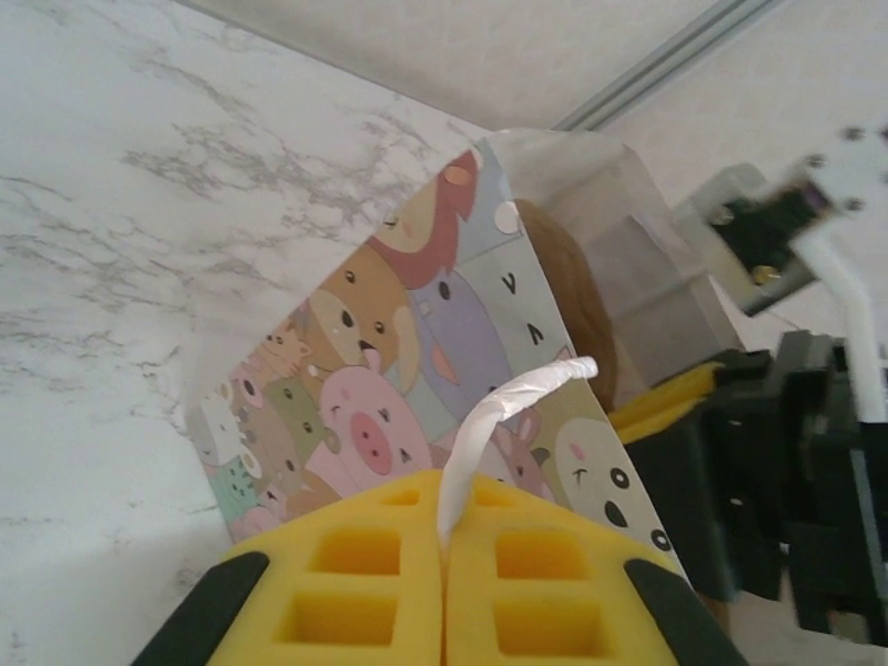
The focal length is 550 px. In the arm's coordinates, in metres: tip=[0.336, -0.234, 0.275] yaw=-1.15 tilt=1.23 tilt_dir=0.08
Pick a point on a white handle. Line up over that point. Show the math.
White handle: at (486, 423)
Spot straight below the gripper: (76, 607)
Error right in the picture ≈ -0.010 m, after correcting for the viewing angle (in raw pixels, the point is right of the landing spot)
Error up in the picture ≈ 0.005 m
Picture right, in the arm's axes = (cos(yaw), sin(yaw)) = (cos(-1.15), sin(-1.15)) = (0.408, -0.913)
Picture up, in the arm's axes = (-sin(yaw), cos(yaw)) = (0.913, 0.408)
Move = error right × picture right + error up × picture up = -0.010 × (0.408, -0.913) + 0.005 × (0.913, 0.408) = (0.000, 0.011) m
Goal = tip + move = (0.336, -0.234) + (0.000, 0.011) = (0.336, -0.223) m
Length of the move = √(0.000² + 0.011²) = 0.011 m
Lined up before the move (within 0.02 m)? 0.011 < 0.02, so yes
